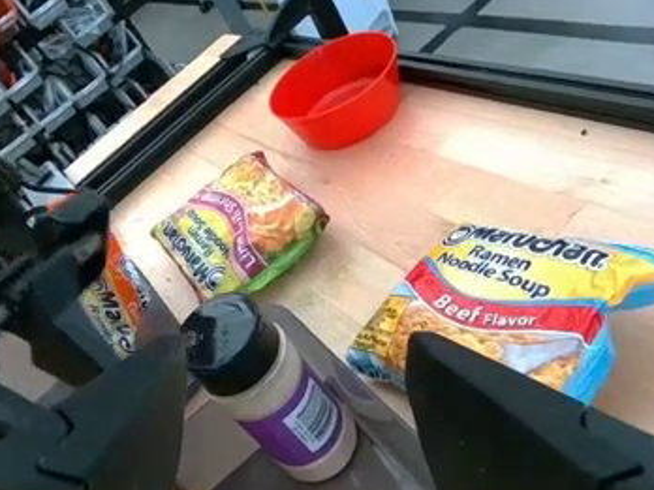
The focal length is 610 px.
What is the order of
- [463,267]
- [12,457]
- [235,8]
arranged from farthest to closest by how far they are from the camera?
1. [235,8]
2. [463,267]
3. [12,457]

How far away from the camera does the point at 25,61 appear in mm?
1967

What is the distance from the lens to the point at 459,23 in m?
2.31

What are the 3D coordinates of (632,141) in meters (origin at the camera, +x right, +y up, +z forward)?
(0.185, 0.063, 0.405)

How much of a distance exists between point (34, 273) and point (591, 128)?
1.172 feet

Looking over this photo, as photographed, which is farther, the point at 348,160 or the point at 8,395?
the point at 348,160

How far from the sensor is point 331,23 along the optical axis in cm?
73.0

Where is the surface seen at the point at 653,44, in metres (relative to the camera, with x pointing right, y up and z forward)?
(0.865, 0.541, 1.781)

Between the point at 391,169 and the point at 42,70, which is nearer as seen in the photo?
the point at 391,169

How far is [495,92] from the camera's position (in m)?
0.49

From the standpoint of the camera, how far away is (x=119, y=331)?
1.251 feet

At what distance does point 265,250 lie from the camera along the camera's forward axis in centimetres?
43.9

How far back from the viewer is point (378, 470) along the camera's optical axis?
0.32 m

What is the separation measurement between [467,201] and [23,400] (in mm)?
310

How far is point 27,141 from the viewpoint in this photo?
2019 millimetres

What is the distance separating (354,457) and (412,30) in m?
2.32

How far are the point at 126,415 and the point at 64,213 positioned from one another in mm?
229

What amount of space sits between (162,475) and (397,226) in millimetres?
369

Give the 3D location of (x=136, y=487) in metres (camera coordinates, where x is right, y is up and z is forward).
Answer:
(-0.023, -0.029, 0.070)

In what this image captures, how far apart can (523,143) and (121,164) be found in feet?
1.46

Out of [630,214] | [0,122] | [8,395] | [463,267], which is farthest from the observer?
[0,122]

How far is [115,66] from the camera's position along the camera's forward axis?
2137 millimetres
